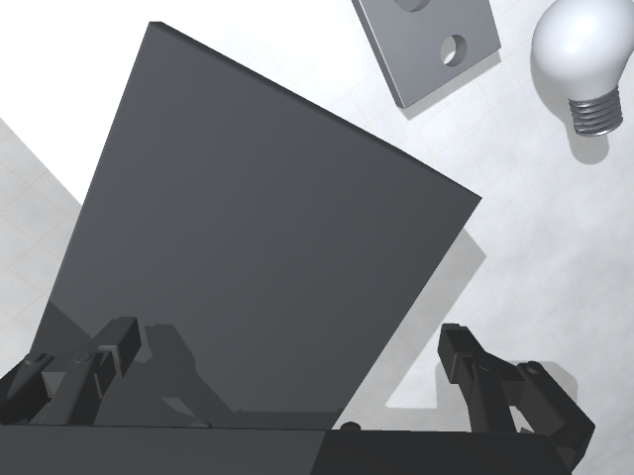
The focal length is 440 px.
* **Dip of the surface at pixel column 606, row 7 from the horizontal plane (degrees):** 42
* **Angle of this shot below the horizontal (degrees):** 60
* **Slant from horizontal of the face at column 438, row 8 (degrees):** 0
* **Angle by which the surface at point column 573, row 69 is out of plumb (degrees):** 34
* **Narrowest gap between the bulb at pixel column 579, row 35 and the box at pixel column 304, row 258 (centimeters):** 9
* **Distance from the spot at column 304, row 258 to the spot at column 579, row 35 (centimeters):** 18
